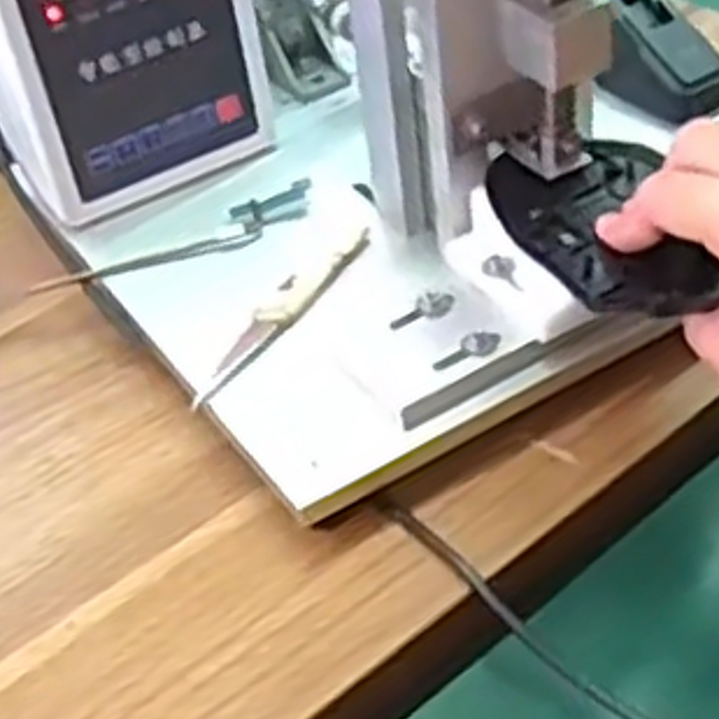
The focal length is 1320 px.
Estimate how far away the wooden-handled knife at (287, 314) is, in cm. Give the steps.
Edge pixels: (191, 404), (368, 228)
True span across the view ~ 9.9 cm
Span in pixels = sqrt((368 - 191)**2 + (404 - 228)**2) = 250 px
Distance = focal length * true span / span in pixels = 1320 * 9.9 / 250 = 52.3 cm
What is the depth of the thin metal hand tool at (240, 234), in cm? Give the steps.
Edge pixels: (32, 293), (310, 182)
True span across the view ~ 12.7 cm
Span in pixels = sqrt((310 - 32)**2 + (293 - 182)**2) = 299 px
Distance = focal length * true span / span in pixels = 1320 * 12.7 / 299 = 56.1 cm
